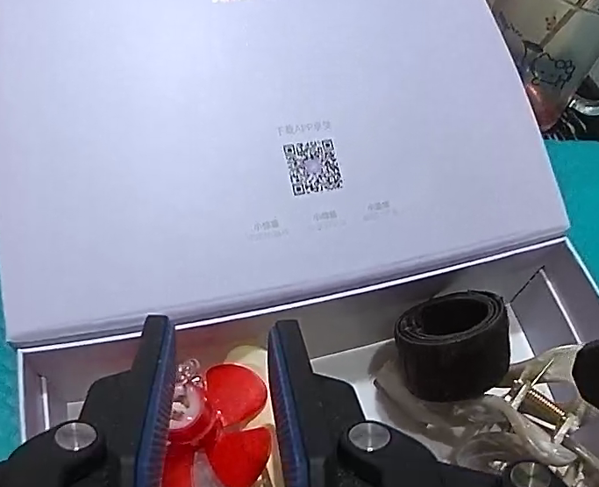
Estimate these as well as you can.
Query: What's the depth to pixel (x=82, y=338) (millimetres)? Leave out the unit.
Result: 159
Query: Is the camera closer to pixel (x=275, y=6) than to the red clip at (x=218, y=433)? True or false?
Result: false
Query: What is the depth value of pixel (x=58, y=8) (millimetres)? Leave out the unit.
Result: 179
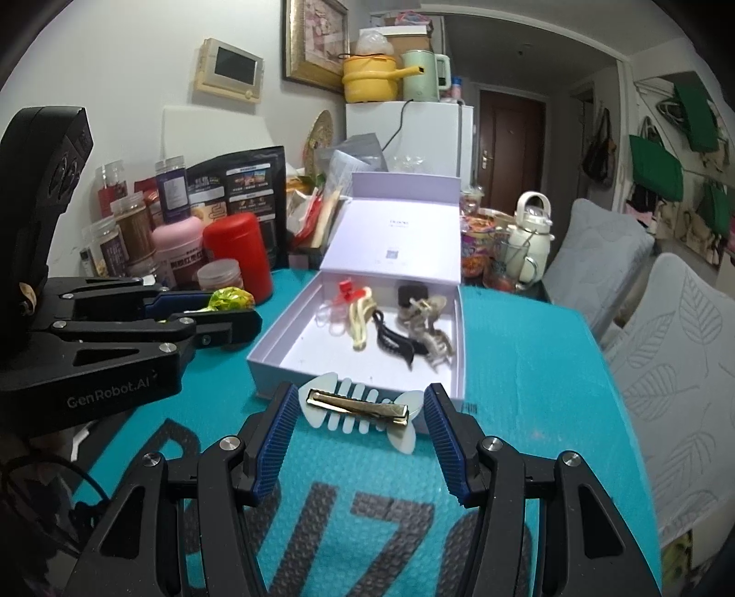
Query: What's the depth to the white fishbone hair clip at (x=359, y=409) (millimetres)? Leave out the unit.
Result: 114
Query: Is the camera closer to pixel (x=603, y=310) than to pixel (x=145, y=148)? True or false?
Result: false
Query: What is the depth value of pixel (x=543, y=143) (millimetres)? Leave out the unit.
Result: 2593
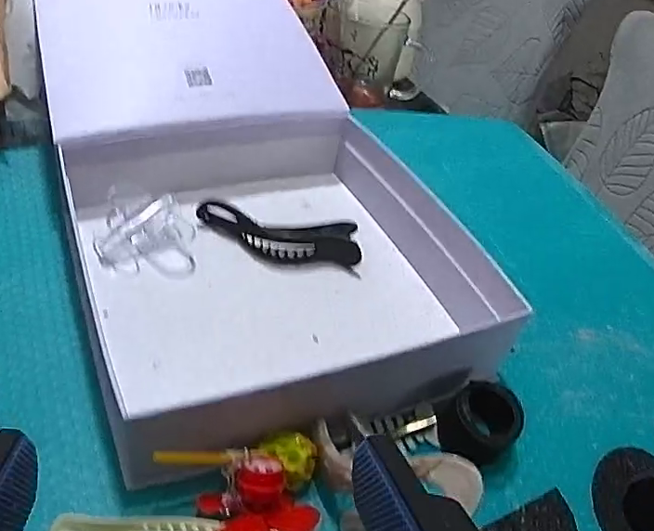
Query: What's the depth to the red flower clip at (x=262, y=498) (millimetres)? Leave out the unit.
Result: 221
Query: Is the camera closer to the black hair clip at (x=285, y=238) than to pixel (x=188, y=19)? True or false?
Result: true
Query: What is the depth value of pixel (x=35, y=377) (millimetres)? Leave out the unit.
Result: 268
